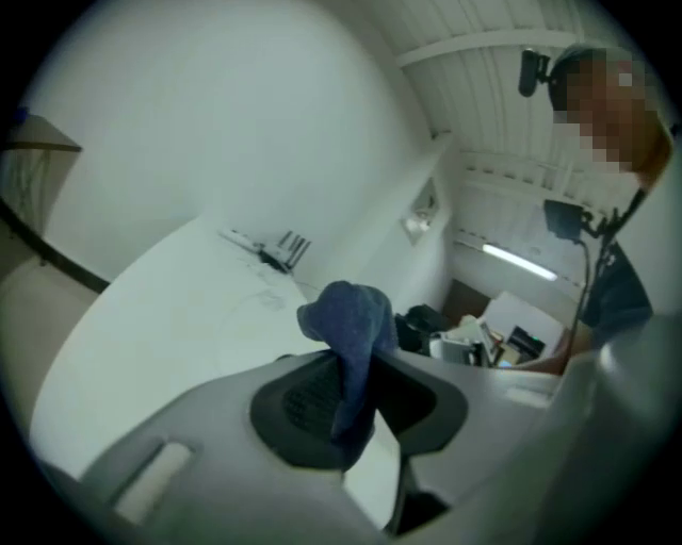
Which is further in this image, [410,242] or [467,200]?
[467,200]

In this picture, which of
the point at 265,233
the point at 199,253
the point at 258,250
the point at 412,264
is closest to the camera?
the point at 199,253

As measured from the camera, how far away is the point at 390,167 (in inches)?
49.02

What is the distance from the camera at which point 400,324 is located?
1.735 meters

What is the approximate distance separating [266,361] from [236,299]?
20.5 cm

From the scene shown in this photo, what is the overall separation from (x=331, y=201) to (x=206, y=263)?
0.920 meters

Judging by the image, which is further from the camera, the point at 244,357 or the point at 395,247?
the point at 395,247

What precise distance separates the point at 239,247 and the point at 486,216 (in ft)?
10.218

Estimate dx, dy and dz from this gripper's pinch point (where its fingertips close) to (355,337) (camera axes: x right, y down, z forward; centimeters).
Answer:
(-0.4, -1.4, -2.2)

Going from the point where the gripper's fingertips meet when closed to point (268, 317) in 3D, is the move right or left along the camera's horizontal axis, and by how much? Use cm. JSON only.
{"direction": "left", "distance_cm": 23.6}

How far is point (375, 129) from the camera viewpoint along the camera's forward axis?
99.4 centimetres

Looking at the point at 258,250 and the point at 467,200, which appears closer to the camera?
the point at 258,250

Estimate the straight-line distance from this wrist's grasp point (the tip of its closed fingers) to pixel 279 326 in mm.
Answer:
385

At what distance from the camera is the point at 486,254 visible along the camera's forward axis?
106.02 inches

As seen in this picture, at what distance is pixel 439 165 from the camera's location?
129.0 cm

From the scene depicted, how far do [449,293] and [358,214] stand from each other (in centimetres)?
426.1

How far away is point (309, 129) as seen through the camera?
2.574ft

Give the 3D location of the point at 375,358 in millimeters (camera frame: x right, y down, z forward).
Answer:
(17, 54, 89)

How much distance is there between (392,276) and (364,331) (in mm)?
1611

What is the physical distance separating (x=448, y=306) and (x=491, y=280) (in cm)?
153.3

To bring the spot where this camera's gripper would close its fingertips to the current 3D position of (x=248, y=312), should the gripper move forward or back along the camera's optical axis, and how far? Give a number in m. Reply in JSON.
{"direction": "forward", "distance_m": 0.269}

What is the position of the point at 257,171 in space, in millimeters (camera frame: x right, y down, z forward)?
(-516, -563, 757)

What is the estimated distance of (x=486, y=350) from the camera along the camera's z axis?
0.502 ft

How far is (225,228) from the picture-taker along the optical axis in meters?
0.759

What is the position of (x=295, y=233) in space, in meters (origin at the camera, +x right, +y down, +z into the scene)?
(-0.365, -0.258, 1.076)

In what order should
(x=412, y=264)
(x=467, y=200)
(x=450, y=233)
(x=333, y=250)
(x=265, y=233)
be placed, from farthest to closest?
(x=450, y=233) > (x=467, y=200) > (x=412, y=264) > (x=333, y=250) > (x=265, y=233)

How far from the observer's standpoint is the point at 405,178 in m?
1.370
